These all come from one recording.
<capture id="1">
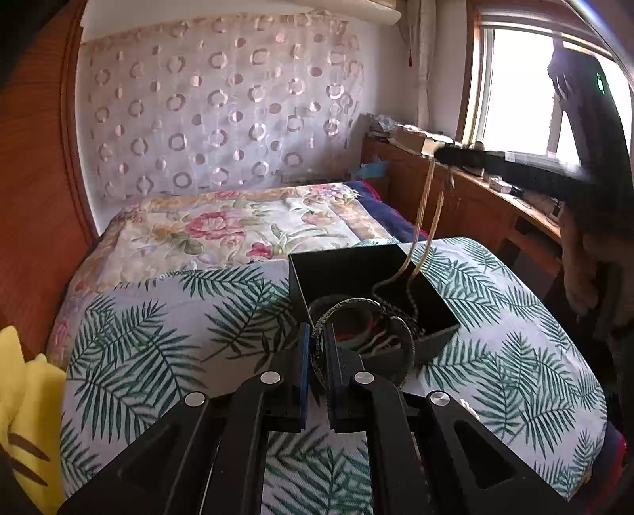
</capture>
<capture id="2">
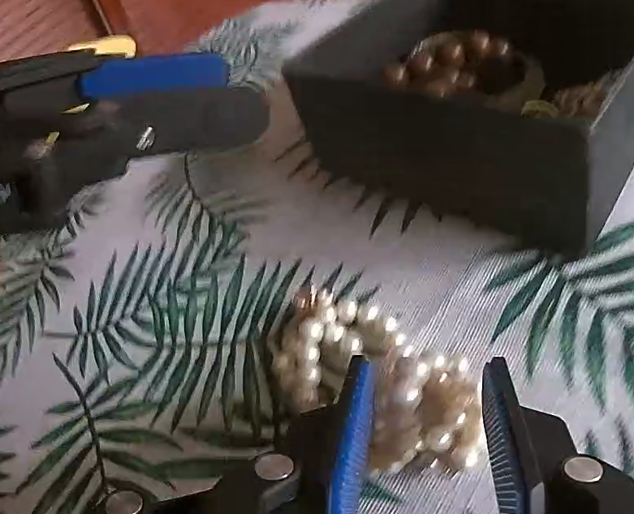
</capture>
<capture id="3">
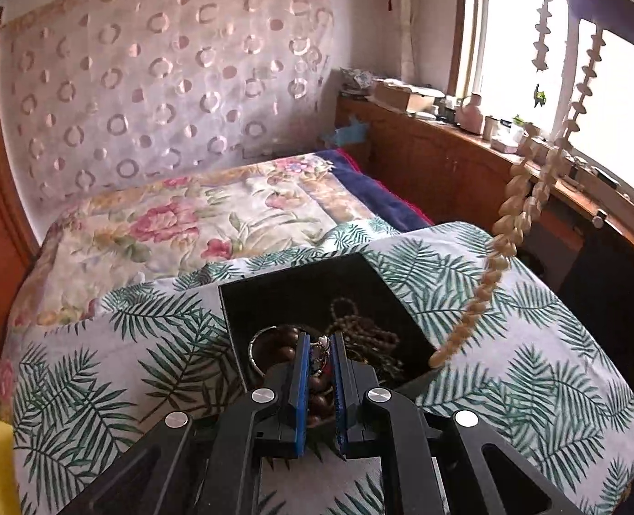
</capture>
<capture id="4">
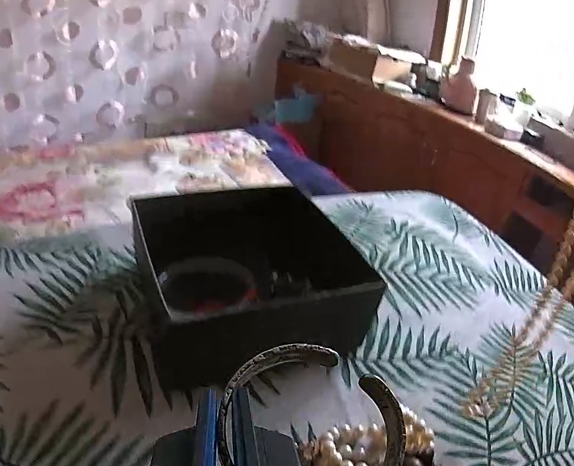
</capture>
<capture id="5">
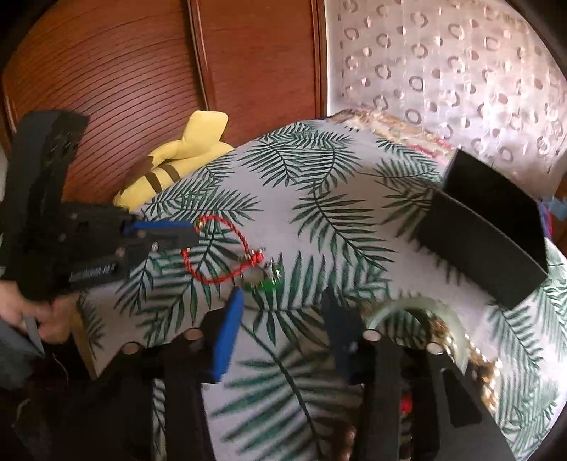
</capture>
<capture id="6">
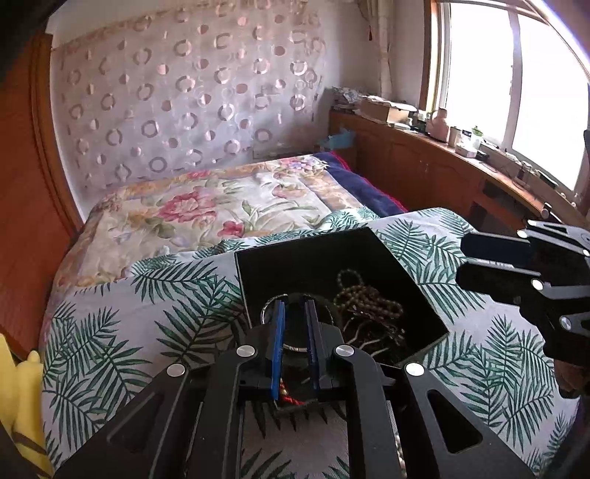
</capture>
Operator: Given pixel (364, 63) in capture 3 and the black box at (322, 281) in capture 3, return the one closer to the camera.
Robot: the black box at (322, 281) in capture 3
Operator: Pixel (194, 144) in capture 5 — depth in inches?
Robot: 19.1 inches
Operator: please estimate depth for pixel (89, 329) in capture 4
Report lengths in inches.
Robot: 9.0 inches
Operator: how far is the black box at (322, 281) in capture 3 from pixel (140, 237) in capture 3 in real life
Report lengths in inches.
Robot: 32.5 inches
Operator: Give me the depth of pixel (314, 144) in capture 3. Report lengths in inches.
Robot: 81.1 inches
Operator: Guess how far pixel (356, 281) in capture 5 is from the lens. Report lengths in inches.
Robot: 6.0 inches
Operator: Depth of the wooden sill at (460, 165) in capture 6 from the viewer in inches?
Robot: 37.2 inches
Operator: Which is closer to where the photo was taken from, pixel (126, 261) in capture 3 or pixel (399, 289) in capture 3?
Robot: pixel (399, 289) in capture 3
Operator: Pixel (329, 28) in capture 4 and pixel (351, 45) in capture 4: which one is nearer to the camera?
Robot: pixel (351, 45) in capture 4
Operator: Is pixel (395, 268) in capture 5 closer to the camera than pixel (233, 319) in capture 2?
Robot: yes
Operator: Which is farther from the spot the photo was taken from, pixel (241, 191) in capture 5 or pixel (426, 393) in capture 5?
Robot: pixel (241, 191) in capture 5
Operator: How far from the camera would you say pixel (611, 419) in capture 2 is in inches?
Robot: 4.5 inches
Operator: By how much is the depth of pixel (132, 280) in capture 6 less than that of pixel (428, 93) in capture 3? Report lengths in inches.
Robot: 47.5 inches
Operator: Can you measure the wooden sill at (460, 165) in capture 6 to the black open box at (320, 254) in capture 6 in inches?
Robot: 49.4 inches
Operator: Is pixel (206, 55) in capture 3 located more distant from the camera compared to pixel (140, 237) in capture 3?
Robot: yes
